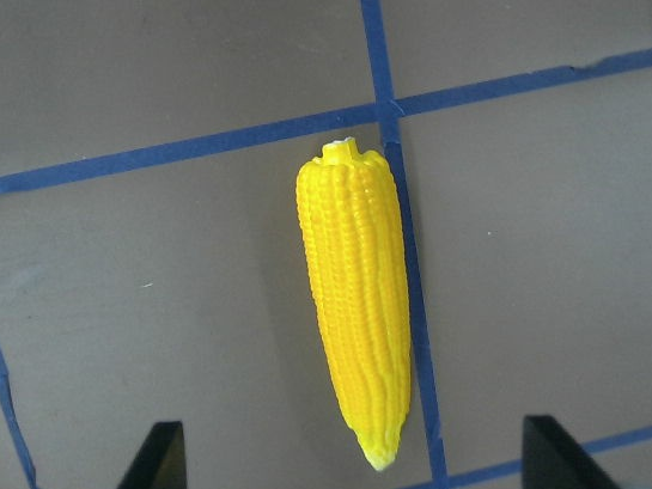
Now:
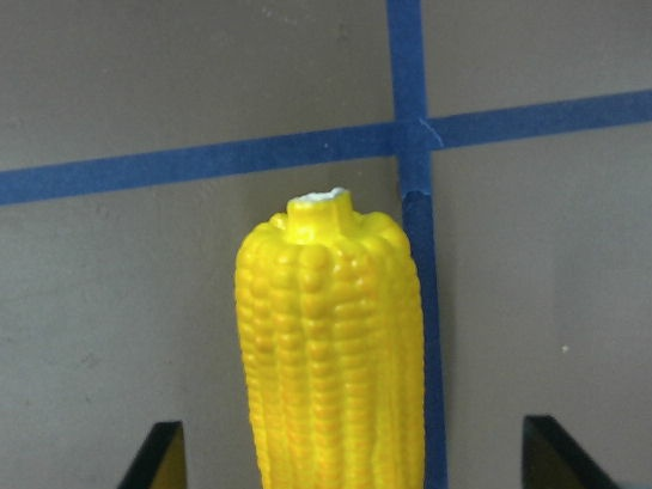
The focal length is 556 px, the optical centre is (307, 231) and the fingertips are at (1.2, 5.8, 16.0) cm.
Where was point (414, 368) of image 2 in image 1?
[396, 231]
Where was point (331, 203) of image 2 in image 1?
[346, 144]
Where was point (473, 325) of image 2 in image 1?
[431, 220]
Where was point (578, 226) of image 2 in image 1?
[487, 157]
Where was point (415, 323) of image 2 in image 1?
[395, 206]
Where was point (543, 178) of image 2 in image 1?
[464, 129]
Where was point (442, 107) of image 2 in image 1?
[401, 92]
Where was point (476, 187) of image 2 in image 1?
[425, 137]
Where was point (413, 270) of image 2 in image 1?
[392, 178]
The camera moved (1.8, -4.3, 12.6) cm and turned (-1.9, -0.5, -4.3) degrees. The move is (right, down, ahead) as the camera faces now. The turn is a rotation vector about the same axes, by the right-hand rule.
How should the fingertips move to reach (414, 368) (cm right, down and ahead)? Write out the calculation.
Match in image 1: (396, 231)
Lens distortion: small
Corrected for the turn = (396, 231) rotated by (1.9, 0.5, 4.3) degrees = (401, 219)
Shift in y = 219 − 368 = -149 px
Pixels from centre = 219 − 231 = -12 px
Depth = (focal length × move down − pixels from centre × move ahead) ÷ shift = (556 × (-4.3) − (-12) × 12.6) ÷ (-149) = (-2390.8 − (-151.2)) ÷ (-149) = -2239.6 ÷ (-149) = 15.0 cm
Right of the camera = (x − centre x) × depth ÷ focal length = (414 − 307) × 15.0 ÷ 556 = 2.9 cm
Down from the camera = (y − centre y) × depth ÷ focal length = (368 − 231) × 15.0 ÷ 556 = 3.7 cm
From the fingertips = (right, down, depth) − fingertips = (2.9, 3.7, 15.0) − (1.2, 5.8, 16.0) = (1.7, -2.1, -1.0) cm
Between the fingers? no
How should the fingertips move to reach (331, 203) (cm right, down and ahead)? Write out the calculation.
Match in image 1: (346, 144)
Lens distortion: small
Corrected for the turn = (346, 144) rotated by (1.9, 0.5, 4.3) degrees = (358, 128)
Shift in y = 128 − 203 = -75 px
Pixels from centre = 128 − 231 = -103 px
Depth = (focal length × move down − pixels from centre × move ahead) ÷ shift = (556 × (-4.3) − (-103) × 12.6) ÷ (-75) = (-2390.8 − (-1297.8)) ÷ (-75) = -1093 ÷ (-75) = 14.6 cm
Right of the camera = (x − centre x) × depth ÷ focal length = (331 − 307) × 14.6 ÷ 556 = 0.6 cm
Down from the camera = (y − centre y) × depth ÷ focal length = (203 − 231) × 14.6 ÷ 556 = -0.7 cm
From the fingertips = (right, down, depth) − fingertips = (0.6, -0.7, 14.6) − (1.2, 5.8, 16.0) = (-0.6, -6.5, -1.4) cm
Between the fingers? no
